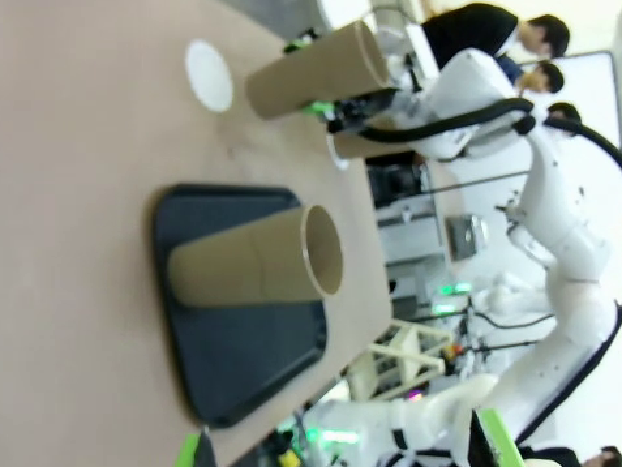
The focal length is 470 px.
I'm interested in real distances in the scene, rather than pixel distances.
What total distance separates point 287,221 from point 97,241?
0.166 meters

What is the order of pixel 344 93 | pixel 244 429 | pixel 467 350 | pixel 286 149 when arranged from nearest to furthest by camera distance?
pixel 244 429 → pixel 344 93 → pixel 286 149 → pixel 467 350

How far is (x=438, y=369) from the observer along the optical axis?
1.952 metres

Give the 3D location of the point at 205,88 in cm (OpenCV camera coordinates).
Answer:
(-13.2, -18.4, 56.8)

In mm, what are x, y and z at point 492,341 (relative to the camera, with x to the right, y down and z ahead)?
(1166, 681, 2838)

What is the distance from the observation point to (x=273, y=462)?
0.810 metres

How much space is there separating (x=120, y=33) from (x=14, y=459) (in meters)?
0.409

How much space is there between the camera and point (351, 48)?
0.535 metres

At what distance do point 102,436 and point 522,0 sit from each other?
415.1cm

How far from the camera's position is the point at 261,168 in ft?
2.193

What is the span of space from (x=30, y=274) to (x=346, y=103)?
1.470 ft

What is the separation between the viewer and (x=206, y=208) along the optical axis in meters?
0.531

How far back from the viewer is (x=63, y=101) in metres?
0.364

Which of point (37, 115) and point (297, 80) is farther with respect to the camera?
point (297, 80)

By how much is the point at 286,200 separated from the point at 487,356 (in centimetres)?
254.4

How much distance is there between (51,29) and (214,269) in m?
0.271

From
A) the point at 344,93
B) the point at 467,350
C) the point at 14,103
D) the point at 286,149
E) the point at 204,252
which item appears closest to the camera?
the point at 14,103

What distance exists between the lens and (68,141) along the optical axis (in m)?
0.365

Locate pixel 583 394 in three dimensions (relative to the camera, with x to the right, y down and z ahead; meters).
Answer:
(2.442, 1.409, 3.573)

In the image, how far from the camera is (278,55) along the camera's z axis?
78.5cm

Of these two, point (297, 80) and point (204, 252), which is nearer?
point (204, 252)

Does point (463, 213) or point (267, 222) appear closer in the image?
point (267, 222)

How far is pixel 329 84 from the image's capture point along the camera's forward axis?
1.901 feet
